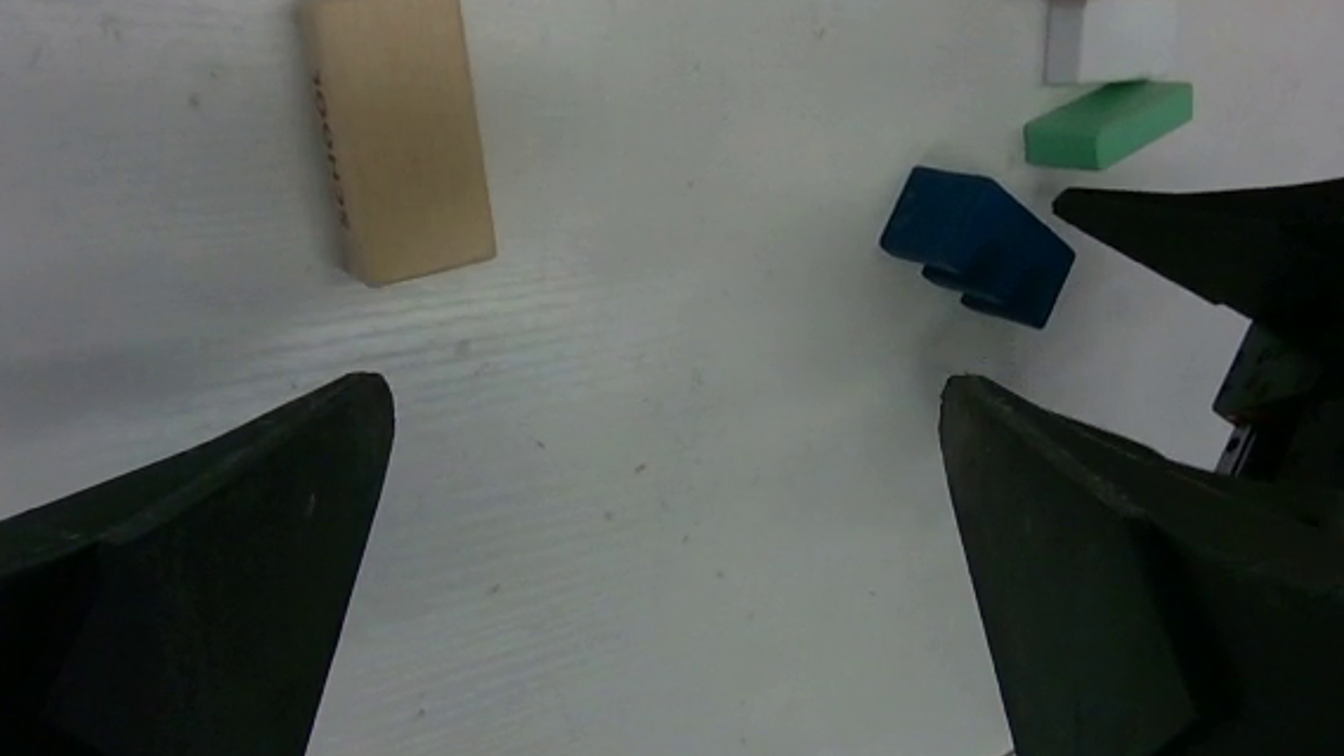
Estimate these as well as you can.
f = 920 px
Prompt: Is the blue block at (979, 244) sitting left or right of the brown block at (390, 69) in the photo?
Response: right

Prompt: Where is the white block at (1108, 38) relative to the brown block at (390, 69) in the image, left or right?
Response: right

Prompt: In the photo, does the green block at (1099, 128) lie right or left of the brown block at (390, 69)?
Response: right

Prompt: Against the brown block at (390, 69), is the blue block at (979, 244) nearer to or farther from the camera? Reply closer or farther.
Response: farther

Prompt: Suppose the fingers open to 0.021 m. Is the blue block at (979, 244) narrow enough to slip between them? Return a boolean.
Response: false

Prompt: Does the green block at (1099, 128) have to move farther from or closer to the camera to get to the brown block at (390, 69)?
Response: closer

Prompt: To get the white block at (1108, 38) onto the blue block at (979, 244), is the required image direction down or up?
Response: down

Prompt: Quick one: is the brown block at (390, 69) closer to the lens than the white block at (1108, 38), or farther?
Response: closer

